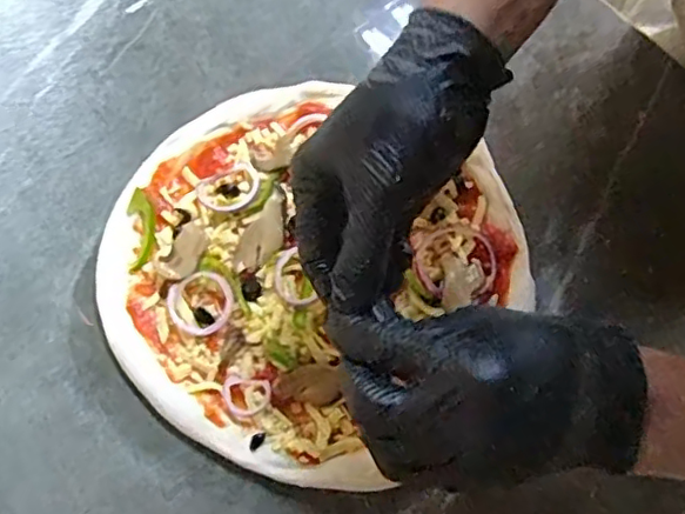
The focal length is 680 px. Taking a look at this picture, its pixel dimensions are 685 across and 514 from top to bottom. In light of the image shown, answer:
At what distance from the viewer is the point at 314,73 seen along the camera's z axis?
504mm

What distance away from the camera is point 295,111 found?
19.15 inches

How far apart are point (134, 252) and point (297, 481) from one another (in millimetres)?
188

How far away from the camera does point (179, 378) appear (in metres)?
0.43

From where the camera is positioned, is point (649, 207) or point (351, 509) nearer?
point (351, 509)

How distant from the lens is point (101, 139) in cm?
50.0

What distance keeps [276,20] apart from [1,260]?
26.7 cm

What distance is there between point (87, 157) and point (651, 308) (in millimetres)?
407

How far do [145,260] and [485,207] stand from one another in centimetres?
23.4

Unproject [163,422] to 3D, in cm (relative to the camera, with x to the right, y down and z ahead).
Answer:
(-11.6, 10.7, 43.9)

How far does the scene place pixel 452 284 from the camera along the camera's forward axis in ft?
1.45

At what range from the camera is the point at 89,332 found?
1.501ft

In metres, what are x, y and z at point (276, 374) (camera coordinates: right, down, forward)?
(-0.041, 0.074, 0.426)

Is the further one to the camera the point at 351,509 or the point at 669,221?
the point at 669,221

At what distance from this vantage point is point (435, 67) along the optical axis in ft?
1.01

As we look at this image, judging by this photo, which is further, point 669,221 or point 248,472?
point 669,221

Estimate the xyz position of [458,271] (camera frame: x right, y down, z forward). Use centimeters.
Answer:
(7.6, 0.9, 44.4)

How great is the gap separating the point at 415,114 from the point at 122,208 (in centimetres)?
24.5

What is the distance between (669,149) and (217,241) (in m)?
0.32

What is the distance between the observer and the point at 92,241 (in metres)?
0.48

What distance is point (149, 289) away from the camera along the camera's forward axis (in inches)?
17.94
